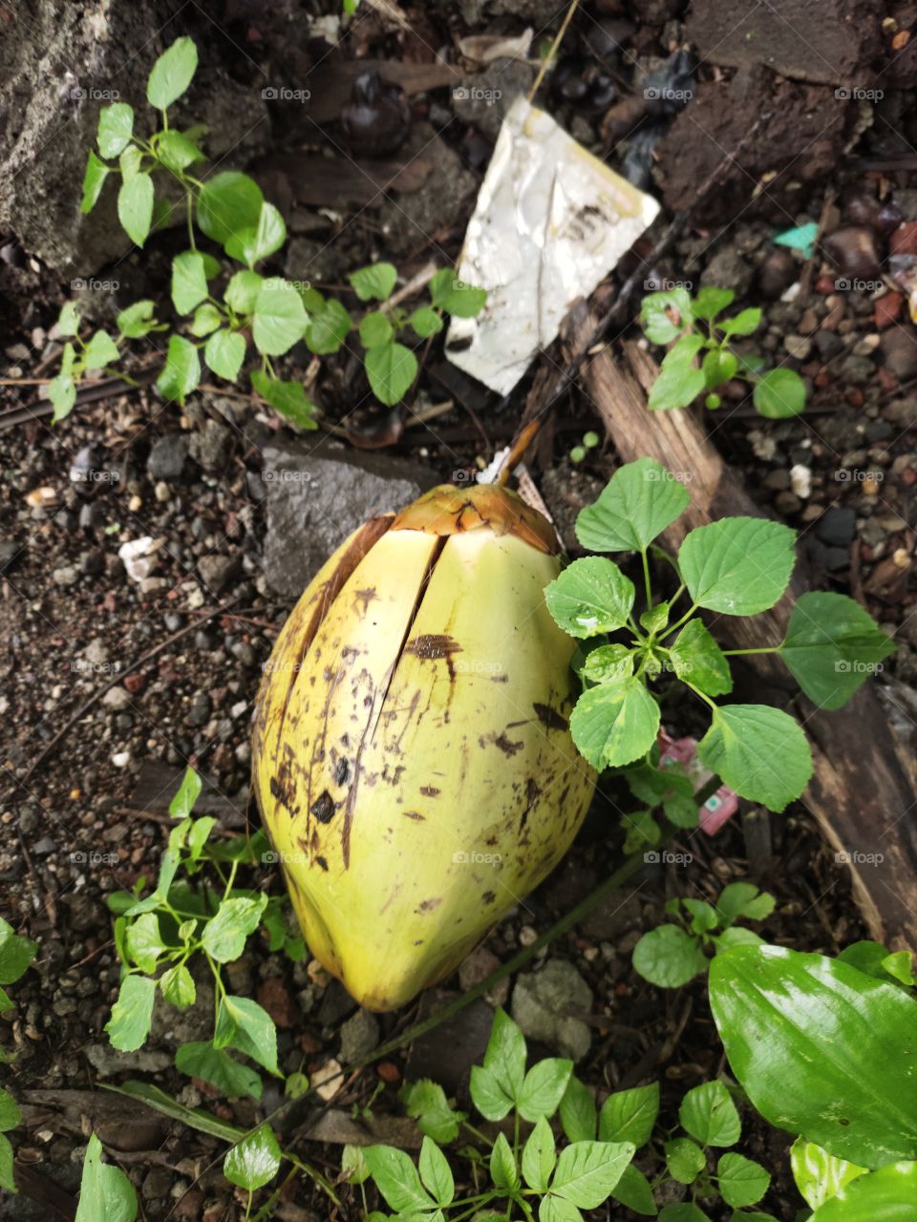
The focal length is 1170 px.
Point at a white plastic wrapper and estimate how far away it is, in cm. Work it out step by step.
Pixel: (537, 243)
Endpoints: (485, 385), (573, 140)
Span in pixels = √((573 − 485)² + (385 − 140)²) = 260 px
Real span ≈ 14.0 cm
Distance from the camera = focal length × real span / span in pixels = 1170 × 14.0 / 260 = 63.0 cm
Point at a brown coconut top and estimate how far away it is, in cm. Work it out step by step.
Pixel: (479, 515)
Endpoints: (404, 509), (553, 527)
Span in pixels = √((553 − 404)² + (527 − 509)²) = 150 px
Real span ≈ 6.3 cm
Distance from the camera = focal length × real span / span in pixels = 1170 × 6.3 / 150 = 49.1 cm
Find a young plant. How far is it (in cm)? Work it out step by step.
Pixel: (244, 286)
Endpoints: (86, 169), (405, 392)
Span in pixels = √((405 − 86)² + (392 − 169)²) = 389 px
Real span ≈ 18.0 cm
Distance from the camera = focal length × real span / span in pixels = 1170 × 18.0 / 389 = 54.1 cm
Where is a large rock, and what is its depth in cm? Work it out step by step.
Pixel: (326, 505)
Endpoints: (265, 549), (396, 458)
Span in pixels = √((396 − 265)² + (549 − 458)²) = 160 px
Real span ≈ 8.2 cm
Distance from the camera = focal length × real span / span in pixels = 1170 × 8.2 / 160 = 60.0 cm
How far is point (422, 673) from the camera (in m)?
0.450
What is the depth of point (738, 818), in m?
0.581
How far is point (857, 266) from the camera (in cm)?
60.8
